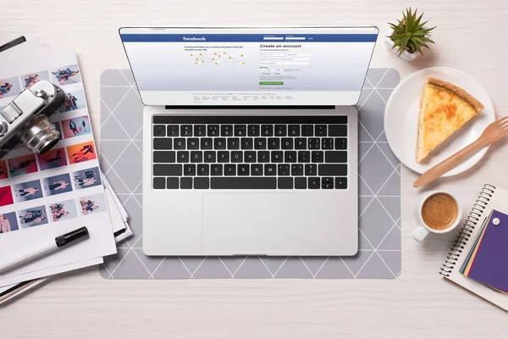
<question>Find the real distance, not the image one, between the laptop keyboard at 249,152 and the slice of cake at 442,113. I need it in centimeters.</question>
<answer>28.0 cm</answer>
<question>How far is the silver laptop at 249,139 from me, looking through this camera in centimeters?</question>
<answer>96.0 cm</answer>
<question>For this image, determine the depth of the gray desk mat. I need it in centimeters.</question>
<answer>97.6 cm</answer>
